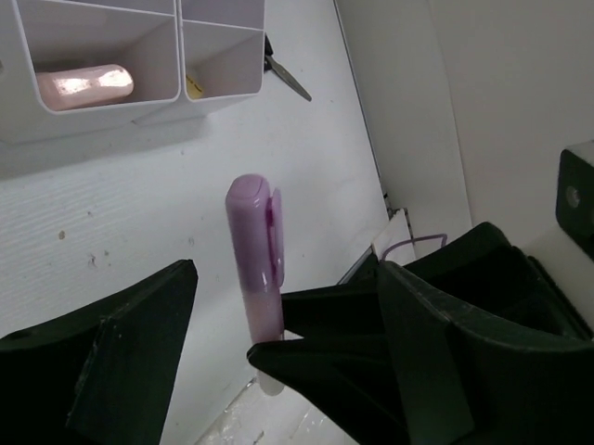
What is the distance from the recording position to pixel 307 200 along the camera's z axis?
1.637 ft

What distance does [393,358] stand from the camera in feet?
0.404

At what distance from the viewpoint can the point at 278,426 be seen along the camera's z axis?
0.398 metres

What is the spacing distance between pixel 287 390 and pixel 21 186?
1.074 feet

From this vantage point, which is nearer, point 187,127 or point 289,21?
point 187,127

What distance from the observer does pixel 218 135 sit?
0.374 m

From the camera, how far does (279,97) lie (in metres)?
0.471

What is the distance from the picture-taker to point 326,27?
23.72 inches

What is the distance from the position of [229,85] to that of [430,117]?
0.500 meters

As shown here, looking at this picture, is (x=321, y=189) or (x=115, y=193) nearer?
(x=115, y=193)

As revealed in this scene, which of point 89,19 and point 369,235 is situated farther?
point 369,235

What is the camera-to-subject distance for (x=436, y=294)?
0.339 feet

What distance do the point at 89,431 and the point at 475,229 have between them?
0.167 metres

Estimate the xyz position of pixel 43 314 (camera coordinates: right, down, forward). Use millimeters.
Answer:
(-165, 56, 231)

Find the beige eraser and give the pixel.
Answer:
(83, 85)

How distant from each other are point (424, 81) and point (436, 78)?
0.022 metres

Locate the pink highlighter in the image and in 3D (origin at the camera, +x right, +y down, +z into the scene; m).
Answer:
[254, 250], at (-0.016, 0.008, 0.130)

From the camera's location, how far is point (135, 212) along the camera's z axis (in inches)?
11.45

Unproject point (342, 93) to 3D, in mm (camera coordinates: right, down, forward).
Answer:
(75, -234, 629)
